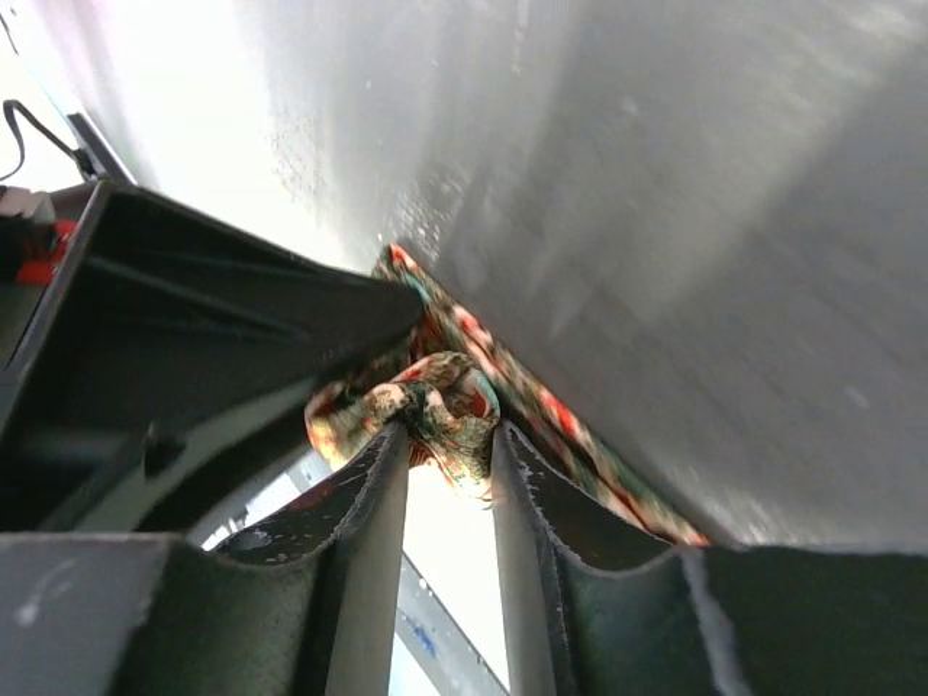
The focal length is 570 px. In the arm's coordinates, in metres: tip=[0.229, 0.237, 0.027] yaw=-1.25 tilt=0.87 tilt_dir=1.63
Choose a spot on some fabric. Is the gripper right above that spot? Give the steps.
Fabric: pixel (442, 383)
Where the gripper would land: (449, 429)
Offset right in the image ≈ -0.006 m
Offset up in the image ≈ 0.011 m
Image right, in the arm's axes = (cos(yaw), sin(yaw)) = (cos(-1.25), sin(-1.25)) = (0.315, -0.949)
Image up, in the arm's axes = (-sin(yaw), cos(yaw)) = (0.949, 0.315)
Move = offset right × image right + offset up × image up = -0.006 × (0.315, -0.949) + 0.011 × (0.949, 0.315) = (0.009, 0.009) m
Goal = tip + move = (0.229, 0.237) + (0.009, 0.009) = (0.238, 0.246) m
Length of the move = √(0.009² + 0.009²) = 0.013 m
Lined up (within 0.02 m)? 0.013 < 0.02, so yes
